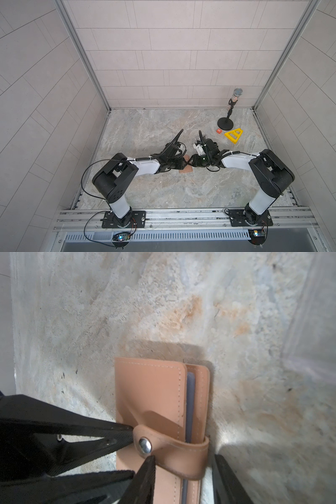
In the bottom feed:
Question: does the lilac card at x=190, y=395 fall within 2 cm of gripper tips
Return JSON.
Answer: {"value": false}

